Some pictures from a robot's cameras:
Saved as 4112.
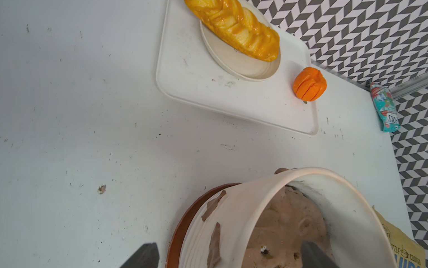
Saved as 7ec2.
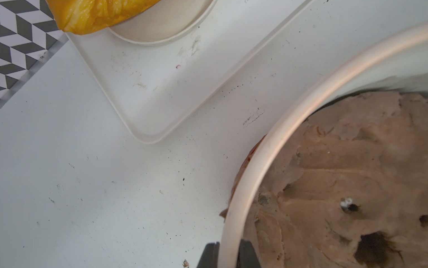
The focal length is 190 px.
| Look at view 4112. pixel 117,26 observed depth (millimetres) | 311 |
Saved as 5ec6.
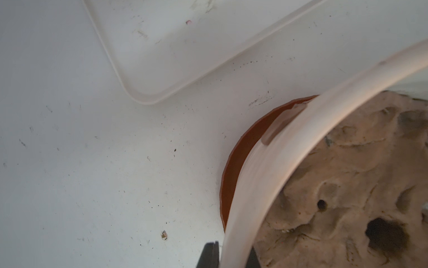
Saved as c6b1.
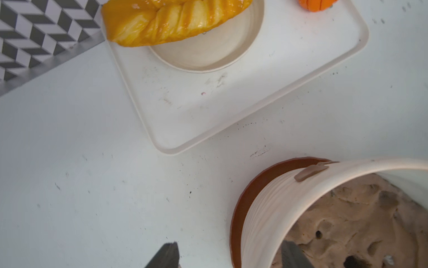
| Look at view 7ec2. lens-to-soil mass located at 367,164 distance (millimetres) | 110 |
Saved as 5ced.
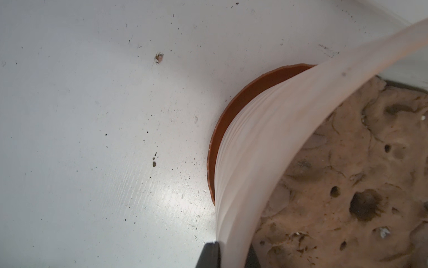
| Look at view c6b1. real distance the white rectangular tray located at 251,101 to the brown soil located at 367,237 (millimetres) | 184 |
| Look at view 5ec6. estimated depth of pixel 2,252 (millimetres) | 241 |
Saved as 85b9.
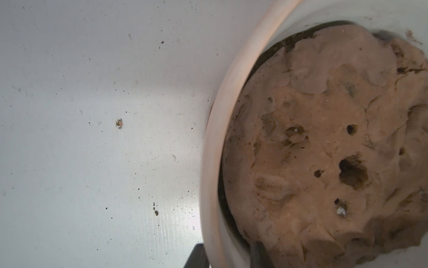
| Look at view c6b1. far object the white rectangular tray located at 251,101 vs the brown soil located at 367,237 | white rectangular tray |
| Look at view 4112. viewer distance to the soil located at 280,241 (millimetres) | 201 |
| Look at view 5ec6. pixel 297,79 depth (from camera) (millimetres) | 198 |
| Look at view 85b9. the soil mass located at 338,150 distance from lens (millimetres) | 117 |
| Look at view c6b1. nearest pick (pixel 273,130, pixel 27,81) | pixel 273,130 |
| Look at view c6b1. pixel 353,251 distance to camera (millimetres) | 164 |
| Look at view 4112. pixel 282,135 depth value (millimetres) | 425 |
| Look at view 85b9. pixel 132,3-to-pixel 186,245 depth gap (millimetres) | 30 |
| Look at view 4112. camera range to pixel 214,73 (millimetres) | 362 |
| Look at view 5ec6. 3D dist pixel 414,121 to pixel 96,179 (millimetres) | 281 |
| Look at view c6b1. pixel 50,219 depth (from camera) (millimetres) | 274 |
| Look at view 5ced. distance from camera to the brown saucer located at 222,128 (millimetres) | 201 |
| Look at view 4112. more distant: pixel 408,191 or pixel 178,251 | pixel 408,191 |
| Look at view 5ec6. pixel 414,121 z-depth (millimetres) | 101 |
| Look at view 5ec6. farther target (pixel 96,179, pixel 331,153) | pixel 96,179 |
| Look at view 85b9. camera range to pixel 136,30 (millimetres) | 190 |
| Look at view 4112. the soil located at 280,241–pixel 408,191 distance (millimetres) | 719 |
